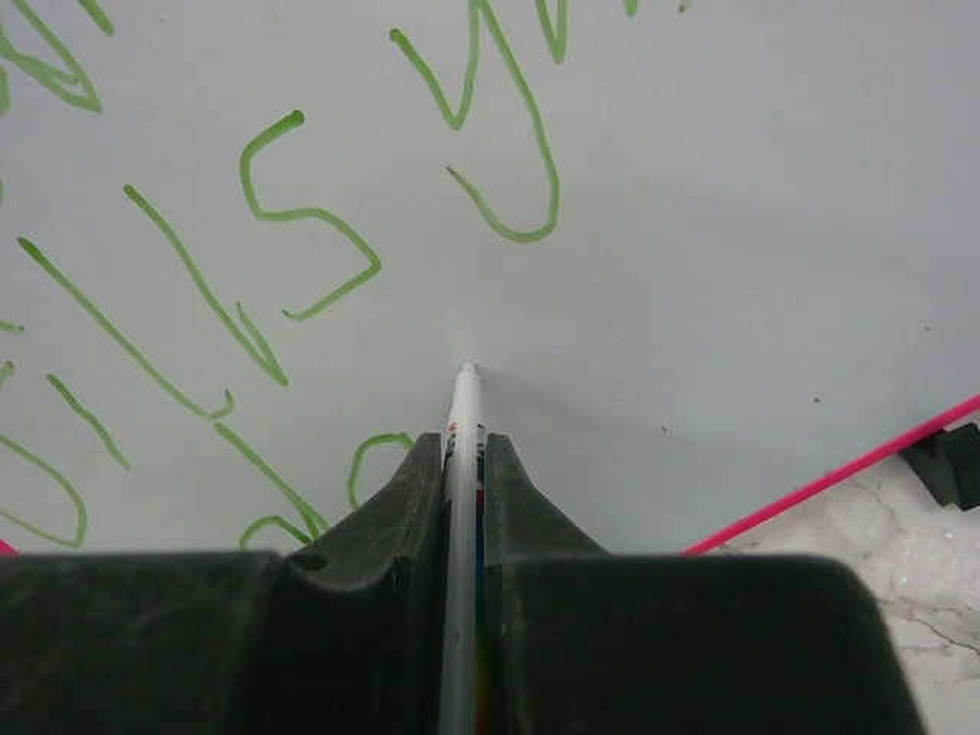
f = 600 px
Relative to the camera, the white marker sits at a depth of 14.6 cm.
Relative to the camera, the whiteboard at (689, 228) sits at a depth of 17.5 cm.
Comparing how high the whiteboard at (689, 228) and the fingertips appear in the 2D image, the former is higher.
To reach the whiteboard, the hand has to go right.
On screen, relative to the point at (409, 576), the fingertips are higher.
